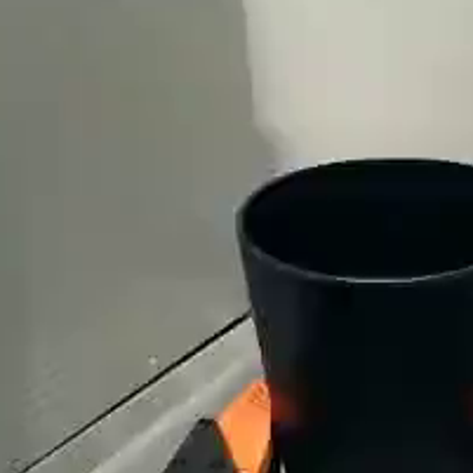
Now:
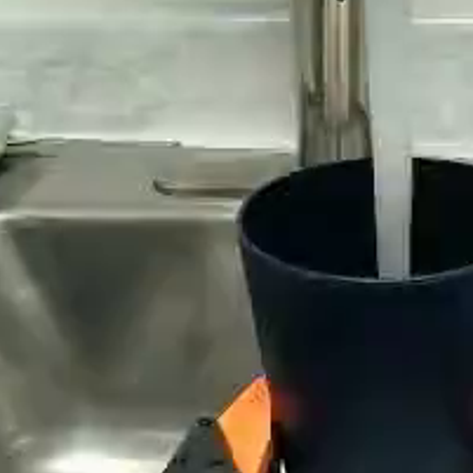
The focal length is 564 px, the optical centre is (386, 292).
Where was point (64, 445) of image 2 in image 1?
out of view
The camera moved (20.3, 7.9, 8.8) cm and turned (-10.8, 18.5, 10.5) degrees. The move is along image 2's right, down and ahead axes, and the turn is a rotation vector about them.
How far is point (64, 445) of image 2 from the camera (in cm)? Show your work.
In image 1: out of view, so can't triangulate
Depth: about 43.2 cm
